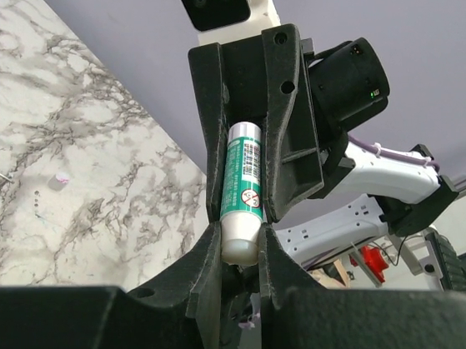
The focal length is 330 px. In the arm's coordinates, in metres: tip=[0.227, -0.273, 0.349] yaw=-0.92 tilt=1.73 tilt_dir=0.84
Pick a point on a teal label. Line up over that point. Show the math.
Teal label: pixel (242, 190)
Spot straight below the gripper: (242, 231)
Offset right in the picture ≈ -0.012 m
Offset up in the picture ≈ 0.007 m
Picture right, in the arm's axes = (cos(yaw), sin(yaw)) = (cos(-0.92), sin(-0.92)) = (0.606, -0.796)
Picture up, in the arm's axes = (-sin(yaw), cos(yaw)) = (0.796, 0.606)
Move = offset right × picture right + offset up × picture up = -0.012 × (0.606, -0.796) + 0.007 × (0.796, 0.606) = (-0.002, 0.014) m
Target = tip + move = (0.227, -0.273) + (-0.002, 0.014) = (0.225, -0.259) m
Distance to move = √((-0.002)² + 0.014²) = 0.014 m
Lined up already (within 0.02 m)? 0.014 < 0.02, so yes
